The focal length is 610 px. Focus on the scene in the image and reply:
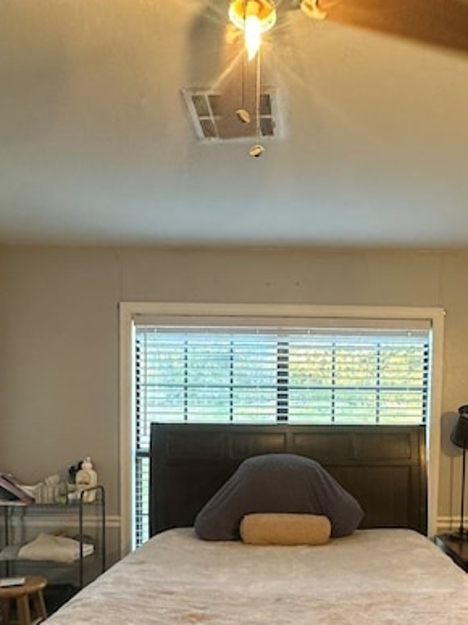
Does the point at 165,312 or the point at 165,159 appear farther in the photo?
the point at 165,312

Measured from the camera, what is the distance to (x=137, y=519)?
12.7 ft

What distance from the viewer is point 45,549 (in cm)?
351

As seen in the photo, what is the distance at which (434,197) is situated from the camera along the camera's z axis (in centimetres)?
306

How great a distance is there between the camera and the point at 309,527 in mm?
2983

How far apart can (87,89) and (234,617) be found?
1.80 m

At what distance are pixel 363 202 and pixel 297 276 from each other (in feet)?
3.08

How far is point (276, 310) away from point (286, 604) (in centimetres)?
231

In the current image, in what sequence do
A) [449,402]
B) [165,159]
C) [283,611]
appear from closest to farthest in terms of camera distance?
[283,611]
[165,159]
[449,402]

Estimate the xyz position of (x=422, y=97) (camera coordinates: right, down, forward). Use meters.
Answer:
(0.64, -0.69, 2.20)

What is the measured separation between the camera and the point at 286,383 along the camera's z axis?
3.99 metres

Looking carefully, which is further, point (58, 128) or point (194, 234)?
point (194, 234)

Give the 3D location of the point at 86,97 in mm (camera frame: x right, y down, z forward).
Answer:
(-479, -684, 2389)

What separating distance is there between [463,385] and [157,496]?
6.82 ft

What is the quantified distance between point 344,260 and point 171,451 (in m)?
1.63

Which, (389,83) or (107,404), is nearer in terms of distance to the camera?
(389,83)

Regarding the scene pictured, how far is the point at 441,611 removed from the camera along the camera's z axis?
69.7 inches

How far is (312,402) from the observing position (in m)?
3.95

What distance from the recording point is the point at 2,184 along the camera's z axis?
10.7ft

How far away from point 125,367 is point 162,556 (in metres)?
1.59

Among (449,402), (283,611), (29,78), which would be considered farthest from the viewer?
(449,402)

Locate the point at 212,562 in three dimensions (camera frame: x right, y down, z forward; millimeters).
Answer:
(-106, 1110, 2562)

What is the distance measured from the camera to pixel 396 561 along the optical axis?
2513 mm
